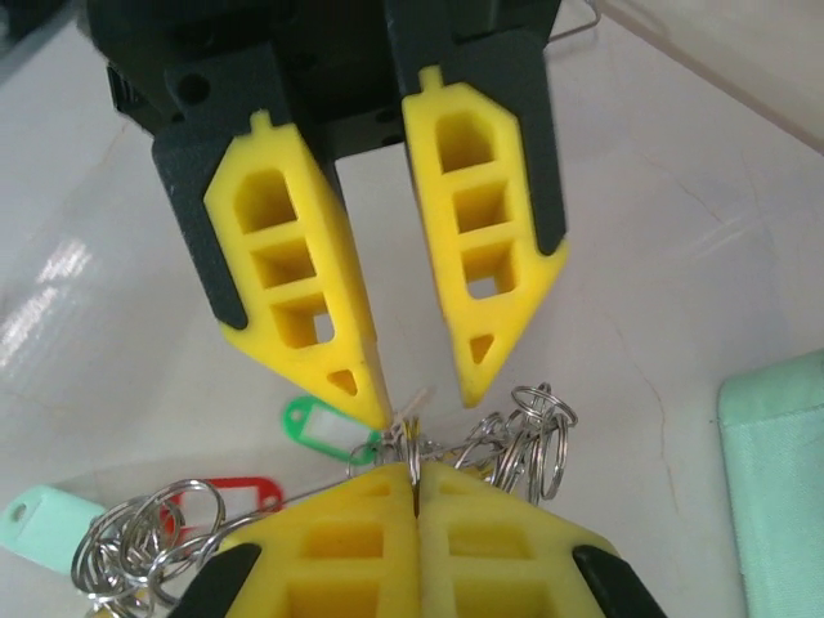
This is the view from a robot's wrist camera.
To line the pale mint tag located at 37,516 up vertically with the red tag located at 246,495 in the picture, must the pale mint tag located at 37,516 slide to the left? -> no
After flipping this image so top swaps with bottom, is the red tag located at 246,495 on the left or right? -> left
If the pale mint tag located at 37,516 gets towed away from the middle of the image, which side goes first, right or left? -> left
